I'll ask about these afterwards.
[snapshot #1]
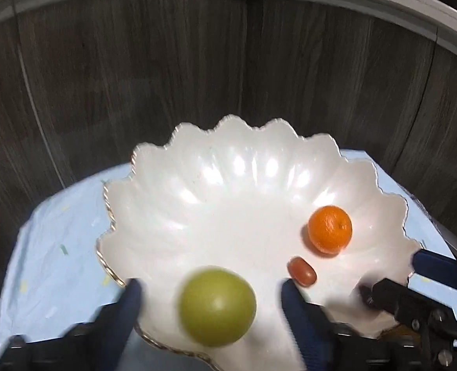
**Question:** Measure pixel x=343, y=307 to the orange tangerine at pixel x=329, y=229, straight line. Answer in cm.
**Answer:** It comes to 7.1 cm.

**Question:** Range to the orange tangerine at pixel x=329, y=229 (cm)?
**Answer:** 20.2 cm from the camera.

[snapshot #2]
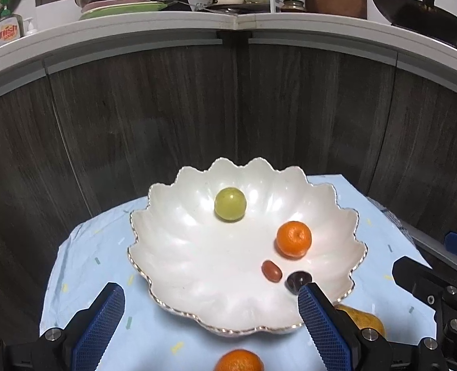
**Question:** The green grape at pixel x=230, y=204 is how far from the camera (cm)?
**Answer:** Close to 33.8 cm.

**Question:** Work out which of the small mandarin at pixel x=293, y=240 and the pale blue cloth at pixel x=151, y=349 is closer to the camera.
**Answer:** It's the pale blue cloth.

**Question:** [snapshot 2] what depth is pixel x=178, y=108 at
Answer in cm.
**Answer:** Roughly 49.2 cm from the viewpoint.

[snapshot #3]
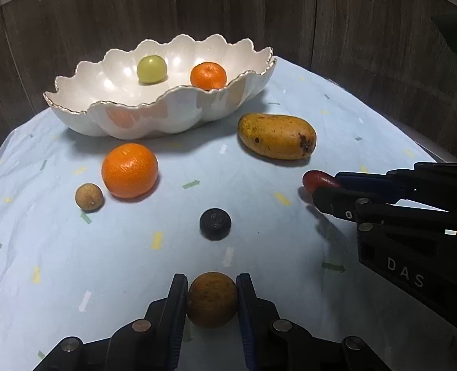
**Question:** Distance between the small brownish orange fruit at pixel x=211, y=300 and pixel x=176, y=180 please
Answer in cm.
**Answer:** It's about 11.6 cm.

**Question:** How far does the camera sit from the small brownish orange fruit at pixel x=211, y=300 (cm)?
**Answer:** I'd say 9.5 cm.

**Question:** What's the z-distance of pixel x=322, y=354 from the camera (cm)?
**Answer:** 6.0 cm from the camera.

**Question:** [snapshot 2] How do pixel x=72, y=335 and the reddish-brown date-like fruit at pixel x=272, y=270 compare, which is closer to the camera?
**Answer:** Pixel x=72, y=335 is closer.

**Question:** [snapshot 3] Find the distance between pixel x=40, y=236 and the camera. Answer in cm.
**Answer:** I'd estimate 14.6 cm.

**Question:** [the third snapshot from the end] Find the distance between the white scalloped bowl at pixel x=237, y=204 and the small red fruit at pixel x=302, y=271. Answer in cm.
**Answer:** I get 10.6 cm.

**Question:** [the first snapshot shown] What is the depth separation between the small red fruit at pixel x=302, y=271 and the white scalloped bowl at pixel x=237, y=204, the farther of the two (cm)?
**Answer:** The white scalloped bowl at pixel x=237, y=204 is 7.5 cm farther back.

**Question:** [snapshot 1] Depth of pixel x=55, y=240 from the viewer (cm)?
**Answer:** I'd say 20.8 cm.

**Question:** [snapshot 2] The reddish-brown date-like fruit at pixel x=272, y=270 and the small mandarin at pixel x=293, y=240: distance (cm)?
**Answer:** It comes to 4.7 cm.

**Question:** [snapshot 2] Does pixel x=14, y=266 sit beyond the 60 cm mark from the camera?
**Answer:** no

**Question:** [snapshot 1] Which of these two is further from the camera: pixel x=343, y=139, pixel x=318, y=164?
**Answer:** That's pixel x=343, y=139.

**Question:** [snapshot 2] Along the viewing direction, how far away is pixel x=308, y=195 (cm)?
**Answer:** 35.0 cm, roughly.

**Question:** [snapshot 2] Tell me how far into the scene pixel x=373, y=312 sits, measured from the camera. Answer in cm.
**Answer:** I'd say 22.4 cm.

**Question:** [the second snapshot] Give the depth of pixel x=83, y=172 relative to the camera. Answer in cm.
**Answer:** About 37.5 cm.

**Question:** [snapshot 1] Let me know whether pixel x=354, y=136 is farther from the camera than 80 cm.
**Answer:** no

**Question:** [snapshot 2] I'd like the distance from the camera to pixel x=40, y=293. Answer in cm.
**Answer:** Looks like 34.7 cm.

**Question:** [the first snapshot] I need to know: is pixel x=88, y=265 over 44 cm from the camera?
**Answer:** no

